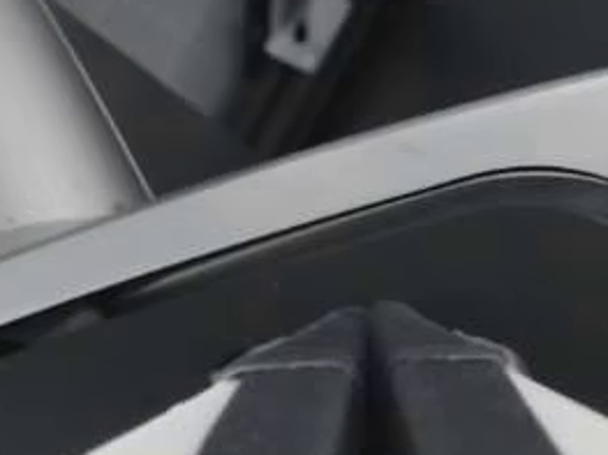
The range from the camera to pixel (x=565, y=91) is 17.2 centimeters.
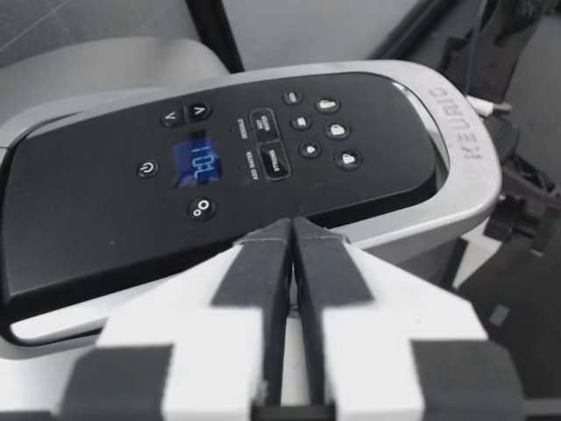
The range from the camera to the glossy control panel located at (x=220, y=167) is 21.9 centimeters.
